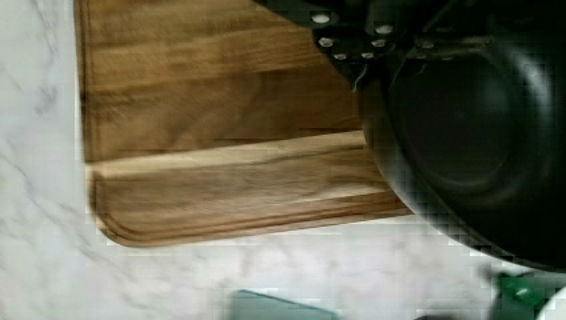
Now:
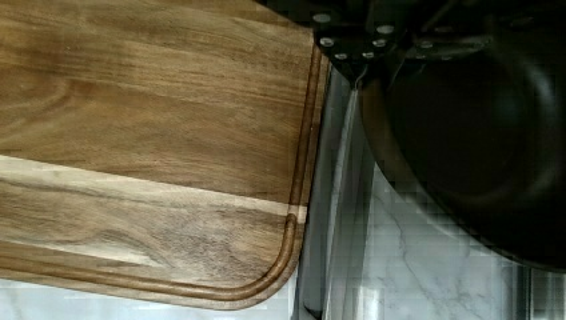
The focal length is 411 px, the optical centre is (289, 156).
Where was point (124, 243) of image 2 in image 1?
[351, 182]
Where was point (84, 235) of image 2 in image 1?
[321, 185]
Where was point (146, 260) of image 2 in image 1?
[370, 190]
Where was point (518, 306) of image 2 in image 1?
out of view
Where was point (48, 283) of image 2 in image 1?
[307, 226]
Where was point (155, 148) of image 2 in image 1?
[346, 105]
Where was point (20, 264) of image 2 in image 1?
[283, 219]
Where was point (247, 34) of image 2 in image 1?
out of view
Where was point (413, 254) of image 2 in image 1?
out of view
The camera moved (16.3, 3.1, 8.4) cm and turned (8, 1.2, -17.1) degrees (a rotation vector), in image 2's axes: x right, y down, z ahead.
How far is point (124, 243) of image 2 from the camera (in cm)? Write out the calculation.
In image 1: (351, 182)
Lens distortion: small
Without the rotation = (351, 182) rotated by (-8, -1.2, 17.1) degrees = (324, 256)
Disparity in x = 324 - 124 = 200 px
Pixels from centre = 324 - 289 = 35 px
Depth = (focal length × move right - pixels from centre × move ahead) / disparity = (411 × 16.3 - 35 × 8.4) / 200 = (6699.3 - 294) / 200 = 6405.3 / 200 = 32.0 cm
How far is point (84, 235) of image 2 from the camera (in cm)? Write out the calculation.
In image 1: (321, 185)
Lens distortion: small
Without the rotation = (321, 185) rotated by (-8, -1.2, 17.1) degrees = (294, 250)
Disparity in x = 294 - 84 = 210 px
Pixels from centre = 294 - 289 = 5 px
Depth = (focal length × move right - pixels from centre × move ahead) / disparity = (411 × 16.3 - 5 × 8.4) / 210 = (6699.3 - 42) / 210 = 6657.3 / 210 = 31.7 cm
